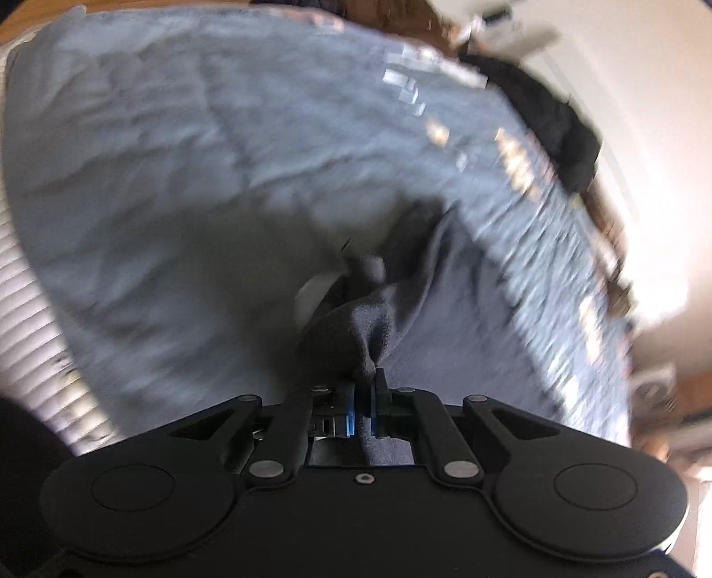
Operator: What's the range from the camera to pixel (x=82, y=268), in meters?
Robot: 0.133 meters
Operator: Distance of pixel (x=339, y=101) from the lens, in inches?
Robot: 12.8 inches
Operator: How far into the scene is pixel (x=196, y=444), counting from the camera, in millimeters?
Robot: 63 millimeters
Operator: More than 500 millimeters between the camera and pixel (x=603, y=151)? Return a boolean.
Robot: true
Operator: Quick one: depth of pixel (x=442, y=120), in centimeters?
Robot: 51.0 centimeters
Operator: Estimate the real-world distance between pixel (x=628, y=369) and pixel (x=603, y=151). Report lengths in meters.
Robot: 1.162 meters
